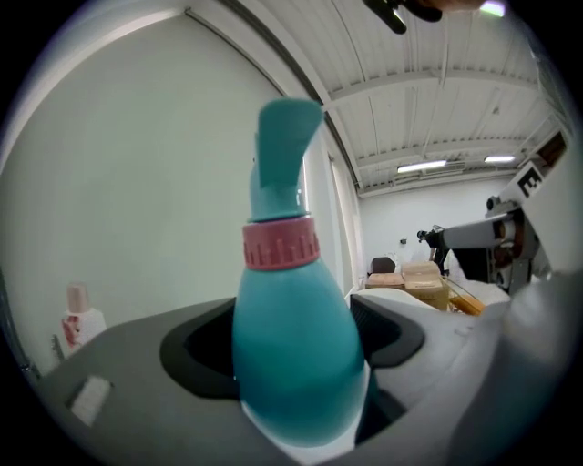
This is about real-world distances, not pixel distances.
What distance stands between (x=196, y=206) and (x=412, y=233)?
429.8 cm

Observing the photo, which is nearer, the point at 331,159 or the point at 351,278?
the point at 351,278

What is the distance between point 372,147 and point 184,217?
3131 millimetres

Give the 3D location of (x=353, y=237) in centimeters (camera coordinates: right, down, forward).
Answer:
(84.1, 8.1, 182.1)

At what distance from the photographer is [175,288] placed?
0.949 feet

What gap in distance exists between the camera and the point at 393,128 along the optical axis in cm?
171.3

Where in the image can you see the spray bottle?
(292, 319)

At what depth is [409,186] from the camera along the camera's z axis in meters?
2.894

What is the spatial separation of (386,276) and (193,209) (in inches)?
85.65

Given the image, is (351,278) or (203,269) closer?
(203,269)

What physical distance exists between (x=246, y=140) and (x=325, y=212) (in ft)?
2.486

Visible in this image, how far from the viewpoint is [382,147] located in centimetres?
222.3

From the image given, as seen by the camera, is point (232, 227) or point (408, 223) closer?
point (232, 227)

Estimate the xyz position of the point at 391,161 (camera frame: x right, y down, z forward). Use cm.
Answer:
(203.1, -145.4, 232.5)

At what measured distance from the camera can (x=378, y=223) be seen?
349.0 cm

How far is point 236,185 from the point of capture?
532 mm

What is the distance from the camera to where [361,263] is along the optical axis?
92.24 inches

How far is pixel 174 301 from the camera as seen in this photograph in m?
0.278
